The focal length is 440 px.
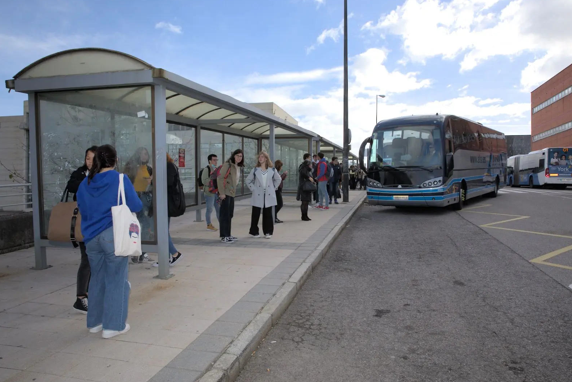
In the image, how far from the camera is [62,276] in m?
5.66

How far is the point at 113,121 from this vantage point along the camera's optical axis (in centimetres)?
612

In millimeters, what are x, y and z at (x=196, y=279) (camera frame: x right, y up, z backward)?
(-1101, -1097, -5487)

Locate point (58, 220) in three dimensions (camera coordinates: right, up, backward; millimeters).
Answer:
(-2520, -322, -4948)

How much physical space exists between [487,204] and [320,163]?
7.30m

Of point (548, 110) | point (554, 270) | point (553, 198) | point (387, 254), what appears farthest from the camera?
point (548, 110)

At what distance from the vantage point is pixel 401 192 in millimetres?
13030

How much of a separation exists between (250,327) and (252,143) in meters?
12.4

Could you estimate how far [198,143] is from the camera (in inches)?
440

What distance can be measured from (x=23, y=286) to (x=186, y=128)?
6.33m

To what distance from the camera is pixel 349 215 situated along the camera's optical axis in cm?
1257

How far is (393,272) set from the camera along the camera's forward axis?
6296 mm

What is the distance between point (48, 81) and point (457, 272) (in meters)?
5.95

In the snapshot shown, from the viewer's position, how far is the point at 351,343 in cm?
375

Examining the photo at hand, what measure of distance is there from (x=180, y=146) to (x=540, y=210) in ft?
36.3

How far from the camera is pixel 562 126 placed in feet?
199

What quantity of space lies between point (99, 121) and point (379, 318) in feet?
14.7

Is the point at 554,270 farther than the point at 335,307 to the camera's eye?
Yes

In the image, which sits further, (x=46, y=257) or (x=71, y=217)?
(x=46, y=257)

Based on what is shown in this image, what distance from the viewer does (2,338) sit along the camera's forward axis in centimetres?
364

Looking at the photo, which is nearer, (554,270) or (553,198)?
(554,270)

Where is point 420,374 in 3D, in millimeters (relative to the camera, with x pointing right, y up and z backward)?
(972, -1319, -3171)

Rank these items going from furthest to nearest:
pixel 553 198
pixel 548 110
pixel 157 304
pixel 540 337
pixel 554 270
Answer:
pixel 548 110, pixel 553 198, pixel 554 270, pixel 157 304, pixel 540 337
